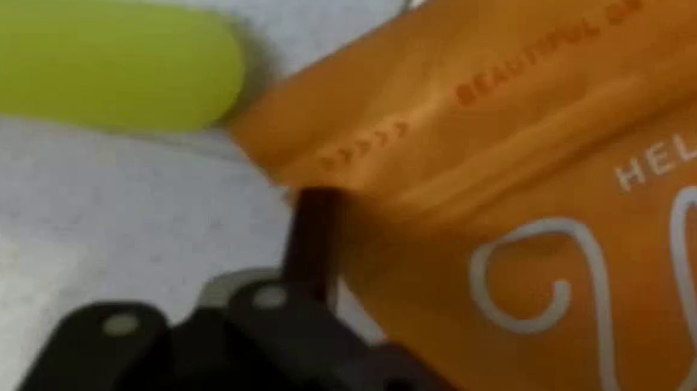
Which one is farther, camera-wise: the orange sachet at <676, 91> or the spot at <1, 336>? spot at <1, 336>
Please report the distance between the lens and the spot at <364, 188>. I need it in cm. 15.3
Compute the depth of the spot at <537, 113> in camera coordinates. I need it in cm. 14.8
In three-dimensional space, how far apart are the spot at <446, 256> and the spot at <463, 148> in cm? 2.2
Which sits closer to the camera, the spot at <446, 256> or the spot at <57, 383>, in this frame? spot at <57, 383>
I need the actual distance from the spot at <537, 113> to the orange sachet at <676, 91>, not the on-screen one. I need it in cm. 2.4
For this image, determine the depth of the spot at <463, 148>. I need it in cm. 15.0
